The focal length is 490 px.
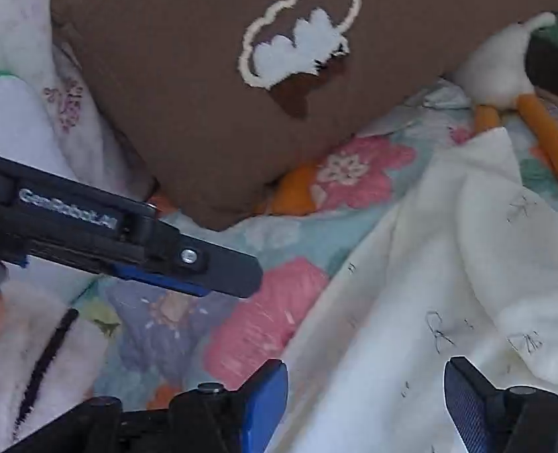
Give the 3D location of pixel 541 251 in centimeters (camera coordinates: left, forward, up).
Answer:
(-21.2, 36.1, -1.8)

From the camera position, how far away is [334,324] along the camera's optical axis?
37.9cm

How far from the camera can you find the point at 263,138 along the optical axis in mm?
501

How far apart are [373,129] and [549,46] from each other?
288 millimetres

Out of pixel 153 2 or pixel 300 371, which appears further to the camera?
pixel 153 2

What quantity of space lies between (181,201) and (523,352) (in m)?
0.37

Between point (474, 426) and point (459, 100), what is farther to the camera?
point (459, 100)

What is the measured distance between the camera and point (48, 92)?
469 millimetres

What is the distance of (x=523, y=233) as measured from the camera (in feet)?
1.26

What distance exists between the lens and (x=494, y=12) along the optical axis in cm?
55.6

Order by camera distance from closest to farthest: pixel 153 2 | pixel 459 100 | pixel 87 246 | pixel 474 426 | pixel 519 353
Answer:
pixel 474 426, pixel 87 246, pixel 519 353, pixel 153 2, pixel 459 100

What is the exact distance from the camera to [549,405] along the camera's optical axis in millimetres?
79

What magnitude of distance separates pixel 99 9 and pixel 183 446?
1.598 ft

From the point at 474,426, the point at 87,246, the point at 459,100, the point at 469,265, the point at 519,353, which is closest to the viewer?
the point at 474,426

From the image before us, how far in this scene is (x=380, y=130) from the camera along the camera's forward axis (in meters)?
0.59

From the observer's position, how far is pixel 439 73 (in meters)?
0.57

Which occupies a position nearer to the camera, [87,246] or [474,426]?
[474,426]

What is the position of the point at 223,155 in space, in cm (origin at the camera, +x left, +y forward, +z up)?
(5.7, 50.0, 7.2)

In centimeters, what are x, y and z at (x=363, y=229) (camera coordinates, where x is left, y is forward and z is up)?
(-7.8, 45.4, -0.3)

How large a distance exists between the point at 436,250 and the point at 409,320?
0.253ft

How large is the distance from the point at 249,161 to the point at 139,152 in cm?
12.7

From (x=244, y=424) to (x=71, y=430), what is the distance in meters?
0.04

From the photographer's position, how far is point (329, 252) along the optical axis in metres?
0.43
